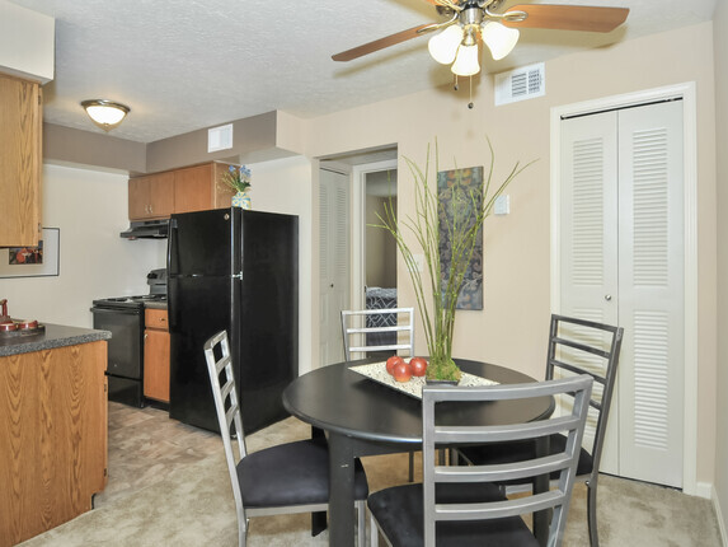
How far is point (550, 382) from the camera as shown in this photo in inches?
42.1

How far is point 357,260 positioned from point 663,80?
2.85m

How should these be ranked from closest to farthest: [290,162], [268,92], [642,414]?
1. [642,414]
2. [268,92]
3. [290,162]

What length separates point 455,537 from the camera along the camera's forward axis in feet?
4.11

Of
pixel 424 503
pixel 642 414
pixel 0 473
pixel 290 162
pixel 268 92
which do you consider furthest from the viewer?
pixel 290 162

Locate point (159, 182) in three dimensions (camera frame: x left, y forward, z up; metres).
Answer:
(2.04, 4.43, 0.91)

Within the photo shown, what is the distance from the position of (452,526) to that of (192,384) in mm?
2652

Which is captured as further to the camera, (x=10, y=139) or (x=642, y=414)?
(x=642, y=414)

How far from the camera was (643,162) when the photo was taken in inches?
100.0

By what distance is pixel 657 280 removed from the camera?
8.24 ft

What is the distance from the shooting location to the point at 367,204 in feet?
15.3

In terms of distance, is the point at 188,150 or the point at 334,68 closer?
the point at 334,68

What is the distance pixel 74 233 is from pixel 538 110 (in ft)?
13.7

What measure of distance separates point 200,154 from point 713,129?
3.71 metres

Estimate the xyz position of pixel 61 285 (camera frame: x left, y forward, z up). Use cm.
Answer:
(286, 416, -11)

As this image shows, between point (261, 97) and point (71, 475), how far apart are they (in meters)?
2.65

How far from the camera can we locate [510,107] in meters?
2.92

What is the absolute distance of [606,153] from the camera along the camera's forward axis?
8.65 ft

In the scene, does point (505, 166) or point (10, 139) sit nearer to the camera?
point (10, 139)

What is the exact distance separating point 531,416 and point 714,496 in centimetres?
166

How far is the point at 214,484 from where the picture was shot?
2.55 m

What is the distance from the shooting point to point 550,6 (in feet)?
5.05

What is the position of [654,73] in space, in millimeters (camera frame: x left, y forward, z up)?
(-1579, 2486, 1088)
